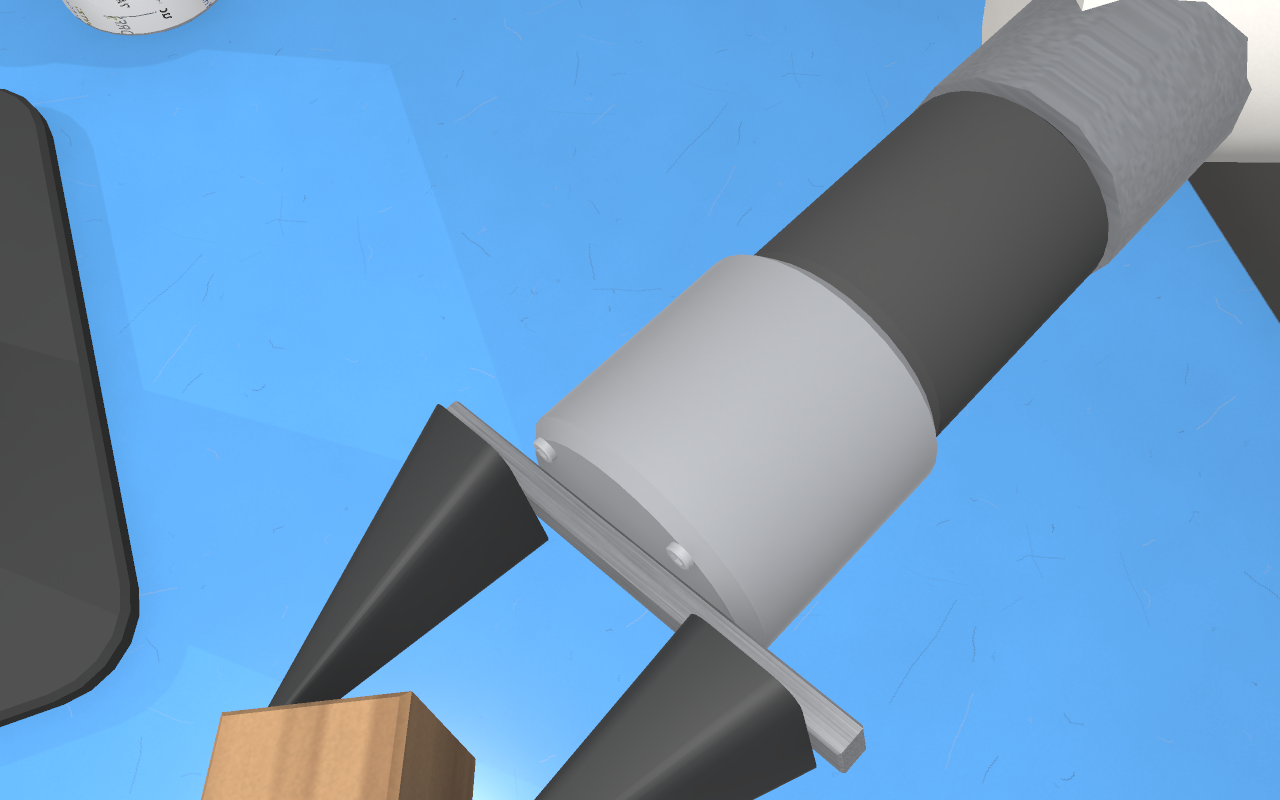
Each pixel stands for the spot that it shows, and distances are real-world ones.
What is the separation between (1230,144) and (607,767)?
0.196m

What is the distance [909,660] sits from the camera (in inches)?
12.03

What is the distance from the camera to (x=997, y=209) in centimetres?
19.6

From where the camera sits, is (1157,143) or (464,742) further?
(464,742)

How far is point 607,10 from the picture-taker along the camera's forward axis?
396mm

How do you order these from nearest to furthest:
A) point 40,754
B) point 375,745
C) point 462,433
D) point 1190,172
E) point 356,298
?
point 375,745 → point 462,433 → point 1190,172 → point 40,754 → point 356,298

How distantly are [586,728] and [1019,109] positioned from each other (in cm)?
19.5

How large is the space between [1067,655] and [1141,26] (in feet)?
0.577

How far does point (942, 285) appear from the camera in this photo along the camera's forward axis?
7.47 inches

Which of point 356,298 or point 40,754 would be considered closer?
point 40,754

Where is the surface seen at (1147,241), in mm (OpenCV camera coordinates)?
(170, -53, 358)

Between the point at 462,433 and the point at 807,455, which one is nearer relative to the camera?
the point at 807,455

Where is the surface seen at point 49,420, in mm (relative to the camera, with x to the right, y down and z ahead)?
(-179, 6, 323)

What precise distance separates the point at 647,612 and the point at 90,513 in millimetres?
165

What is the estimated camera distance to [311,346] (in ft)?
1.127

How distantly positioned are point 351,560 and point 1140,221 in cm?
17.1

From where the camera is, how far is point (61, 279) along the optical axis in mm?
342

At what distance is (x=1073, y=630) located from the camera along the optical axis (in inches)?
12.15

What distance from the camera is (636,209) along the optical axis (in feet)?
1.191

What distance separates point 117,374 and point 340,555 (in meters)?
0.097

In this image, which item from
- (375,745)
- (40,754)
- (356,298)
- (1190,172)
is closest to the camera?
(375,745)

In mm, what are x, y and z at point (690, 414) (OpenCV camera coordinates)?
(8, 2, 172)

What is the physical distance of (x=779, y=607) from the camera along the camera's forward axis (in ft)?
0.579
